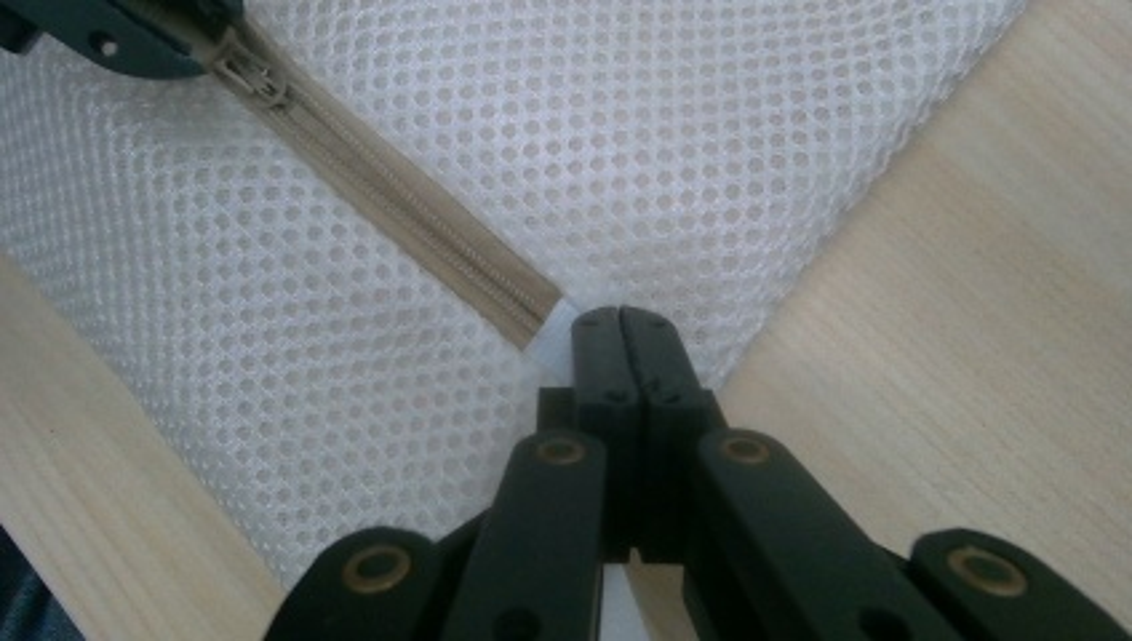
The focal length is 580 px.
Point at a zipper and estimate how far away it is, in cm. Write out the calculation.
Pixel: (375, 177)
Endpoints: (220, 44), (543, 323)
Span in the image = sqrt((543 - 220)**2 + (323 - 44)**2) = 427 px
True span ~ 9.0 cm
Distance = focal length * true span / span in the image = 580 * 9.0 / 427 = 12.2 cm
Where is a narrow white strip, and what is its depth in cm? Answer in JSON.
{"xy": [548, 348], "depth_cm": 10.5}
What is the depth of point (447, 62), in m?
0.120
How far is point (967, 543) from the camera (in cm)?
5.6
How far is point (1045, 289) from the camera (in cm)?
10.7
